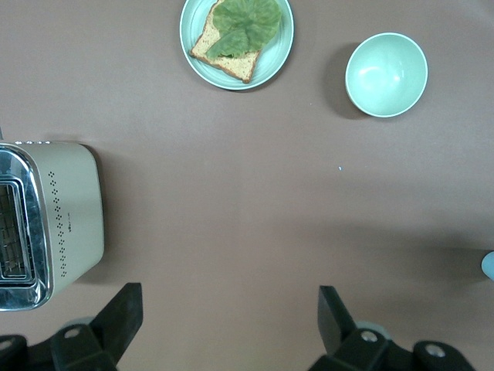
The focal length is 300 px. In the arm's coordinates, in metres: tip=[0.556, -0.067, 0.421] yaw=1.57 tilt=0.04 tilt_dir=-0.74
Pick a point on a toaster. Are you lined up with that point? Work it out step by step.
Toaster: pixel (54, 216)
Going straight down, the gripper lands at: (250, 194)
Offset right in the image ≈ -0.294 m
Offset up in the image ≈ -0.008 m
Image right, in the arm's axes = (cos(yaw), sin(yaw)) = (cos(1.57), sin(1.57)) = (0.001, 1.000)
Image up, in the arm's axes = (-sin(yaw), cos(yaw)) = (-1.000, 0.001)
Move = offset right × image right + offset up × image up = -0.294 × (0.001, 1.000) + (-0.008) × (-1.000, 0.001) = (0.008, -0.294) m
New position = tip + move = (0.556, -0.067) + (0.008, -0.294) = (0.564, -0.361) m
Length of the move = √(0.008² + (-0.294)²) = 0.294 m
Lined up (within 0.02 m)? 0.294 ≥ 0.02, so no
